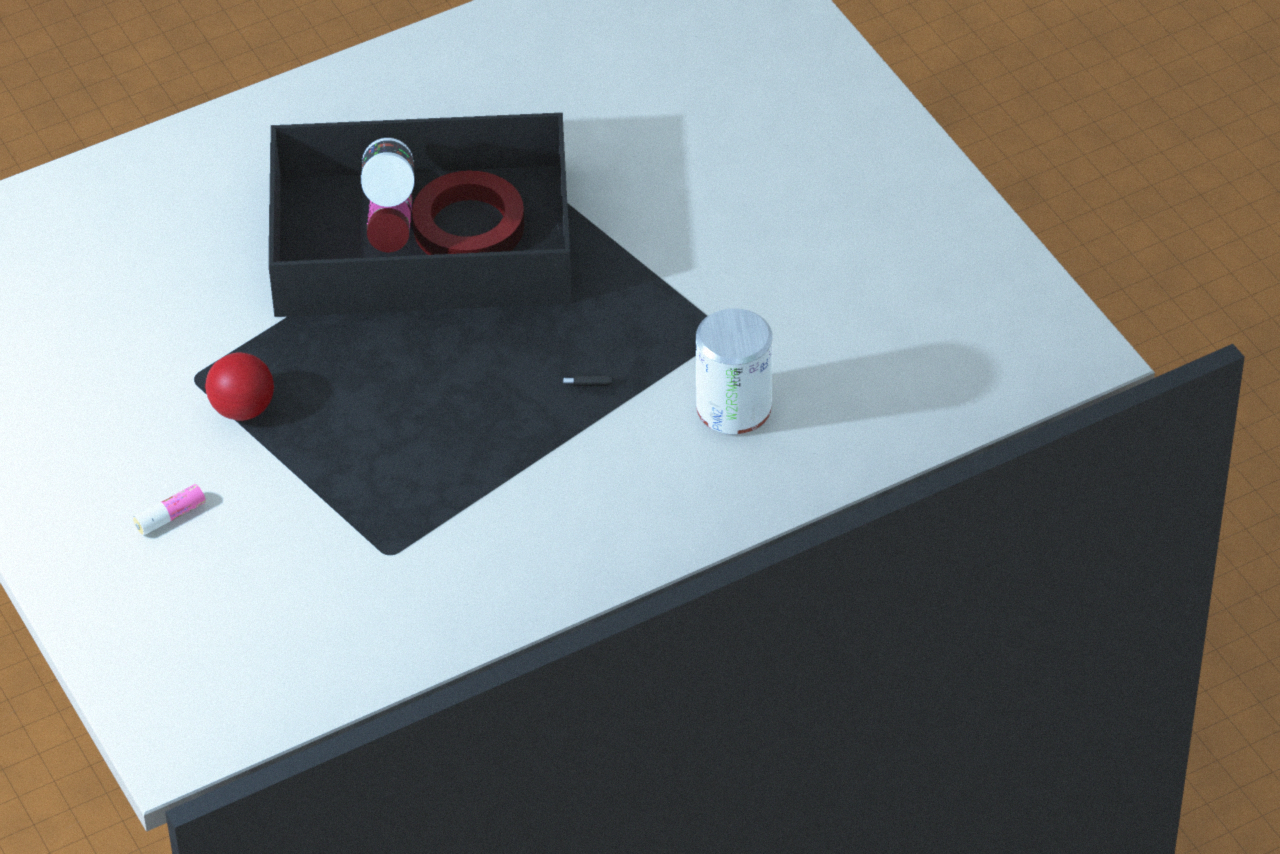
camera depth of the can seen at column 734, row 371: 3.97 m
the plug seen at column 589, row 380 range from camera: 4.08 m
estimated depth of the bottle seen at column 387, row 172: 4.09 m
